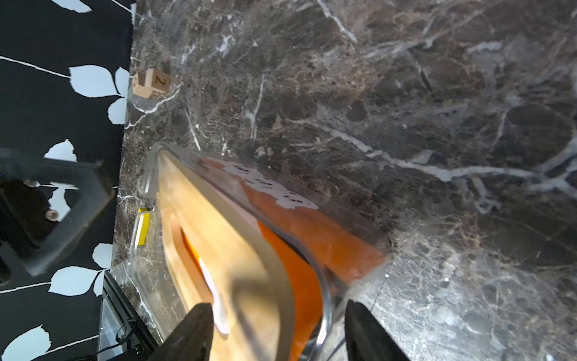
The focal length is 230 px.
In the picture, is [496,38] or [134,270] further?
[134,270]

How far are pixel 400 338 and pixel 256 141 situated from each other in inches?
8.29

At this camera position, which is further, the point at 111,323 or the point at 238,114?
the point at 111,323

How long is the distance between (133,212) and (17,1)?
0.445m

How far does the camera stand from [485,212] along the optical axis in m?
0.141

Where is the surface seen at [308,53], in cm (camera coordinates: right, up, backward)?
(1.8, 11.5, -22.3)

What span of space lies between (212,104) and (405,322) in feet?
1.026

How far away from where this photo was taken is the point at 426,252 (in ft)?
0.517

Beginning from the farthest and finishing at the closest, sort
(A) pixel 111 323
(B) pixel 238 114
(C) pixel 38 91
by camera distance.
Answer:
(A) pixel 111 323 → (C) pixel 38 91 → (B) pixel 238 114

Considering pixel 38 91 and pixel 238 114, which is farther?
pixel 38 91

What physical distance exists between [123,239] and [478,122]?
640mm

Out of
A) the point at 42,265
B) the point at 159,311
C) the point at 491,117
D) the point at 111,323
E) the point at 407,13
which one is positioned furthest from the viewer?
the point at 111,323

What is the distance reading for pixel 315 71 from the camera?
217 mm

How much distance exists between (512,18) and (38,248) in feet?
0.956

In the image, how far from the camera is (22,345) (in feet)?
1.562

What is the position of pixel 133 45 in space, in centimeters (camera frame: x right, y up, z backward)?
(-38.0, 30.6, -52.9)

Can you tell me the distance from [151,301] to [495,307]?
48.1 centimetres

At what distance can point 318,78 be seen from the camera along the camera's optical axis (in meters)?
0.215

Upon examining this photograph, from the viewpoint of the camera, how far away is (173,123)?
1.260 feet

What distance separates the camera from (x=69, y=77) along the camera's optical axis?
48.9 centimetres

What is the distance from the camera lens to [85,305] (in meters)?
0.559

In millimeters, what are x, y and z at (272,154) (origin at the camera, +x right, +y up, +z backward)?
(-18, 25, -244)

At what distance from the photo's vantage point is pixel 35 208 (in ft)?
0.387
